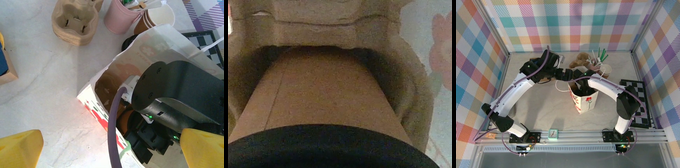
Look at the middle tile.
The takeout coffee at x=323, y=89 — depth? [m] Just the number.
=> 0.106
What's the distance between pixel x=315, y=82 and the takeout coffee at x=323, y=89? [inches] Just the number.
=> 0.2
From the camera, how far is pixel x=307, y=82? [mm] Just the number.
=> 110
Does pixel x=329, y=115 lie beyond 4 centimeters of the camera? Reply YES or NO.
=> YES.
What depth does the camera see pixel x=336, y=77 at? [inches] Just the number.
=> 4.5
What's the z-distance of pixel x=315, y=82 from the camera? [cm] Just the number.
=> 11.0
